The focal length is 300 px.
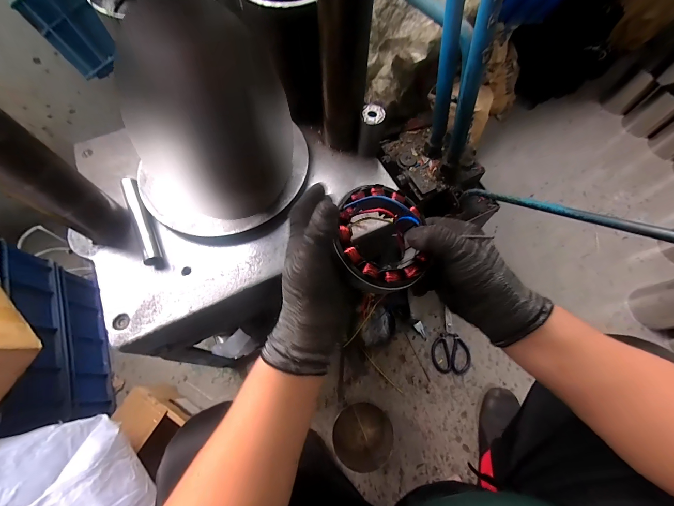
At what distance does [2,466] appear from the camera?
0.45 m

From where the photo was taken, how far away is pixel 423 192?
57.9 centimetres

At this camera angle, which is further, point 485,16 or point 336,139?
point 336,139

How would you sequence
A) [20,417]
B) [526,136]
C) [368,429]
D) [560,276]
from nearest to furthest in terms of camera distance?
1. [20,417]
2. [368,429]
3. [560,276]
4. [526,136]

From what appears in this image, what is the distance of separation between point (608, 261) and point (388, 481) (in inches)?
35.48

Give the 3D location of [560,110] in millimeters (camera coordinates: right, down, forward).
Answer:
(869, -555, 1153)

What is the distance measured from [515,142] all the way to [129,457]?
5.063ft

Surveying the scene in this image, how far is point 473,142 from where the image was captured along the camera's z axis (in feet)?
3.23

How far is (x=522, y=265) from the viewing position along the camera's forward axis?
0.99m

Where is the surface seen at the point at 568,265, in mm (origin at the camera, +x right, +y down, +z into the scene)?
(717, 39, 914)

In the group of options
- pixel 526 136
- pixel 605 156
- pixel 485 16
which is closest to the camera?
pixel 485 16

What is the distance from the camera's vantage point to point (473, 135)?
0.97 metres

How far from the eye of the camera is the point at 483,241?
0.976ft

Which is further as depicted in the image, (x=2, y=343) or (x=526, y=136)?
(x=526, y=136)

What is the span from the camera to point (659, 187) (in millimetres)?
1005

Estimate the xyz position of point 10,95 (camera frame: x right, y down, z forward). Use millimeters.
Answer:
(-786, -377, 711)

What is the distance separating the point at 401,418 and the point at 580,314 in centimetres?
65.7

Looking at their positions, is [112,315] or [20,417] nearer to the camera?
[112,315]

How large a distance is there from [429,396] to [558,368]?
0.54 meters

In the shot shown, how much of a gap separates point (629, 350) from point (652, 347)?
14.5cm

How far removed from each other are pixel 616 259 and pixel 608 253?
2.6cm

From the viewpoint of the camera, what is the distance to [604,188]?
3.376 feet

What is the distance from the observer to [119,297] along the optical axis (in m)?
0.41
